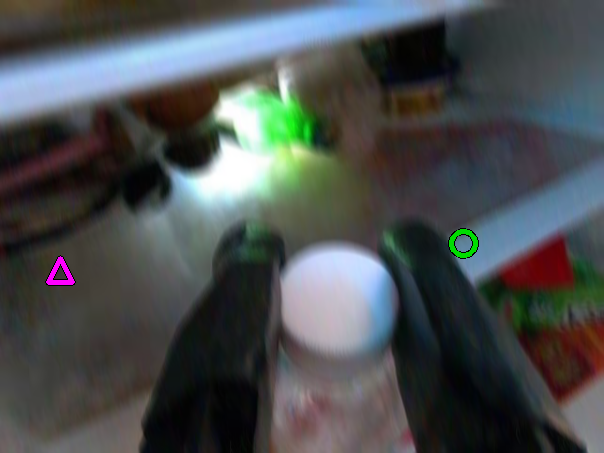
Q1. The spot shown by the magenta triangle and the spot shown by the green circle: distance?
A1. About 282 millimetres apart.

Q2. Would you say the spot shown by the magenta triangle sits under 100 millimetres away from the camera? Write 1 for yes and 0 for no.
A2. 0

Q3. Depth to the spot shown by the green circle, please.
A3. Roughly 242 millimetres.

